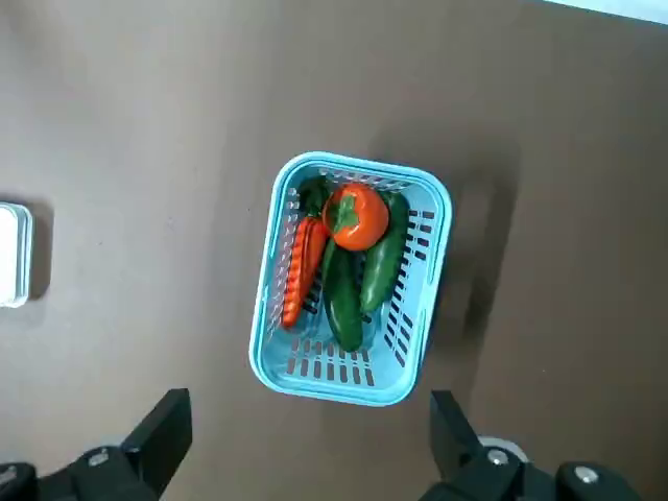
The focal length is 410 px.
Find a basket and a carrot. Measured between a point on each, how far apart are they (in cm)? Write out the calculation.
Basket: pixel (300, 360), depth ≈ 52.8 cm
Carrot: pixel (311, 232), depth ≈ 55.3 cm
Offset across the image ≈ 17.0 cm
Depth offset = 55.3 - 52.8 = 2.5 cm
Straight-line distance = sqrt(offset across the image^2 + depth offset^2) = sqrt(17.0^2 + 2.5^2) = 17.2 cm
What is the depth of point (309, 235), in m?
0.554
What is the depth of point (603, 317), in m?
0.627
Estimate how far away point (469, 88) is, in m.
0.576
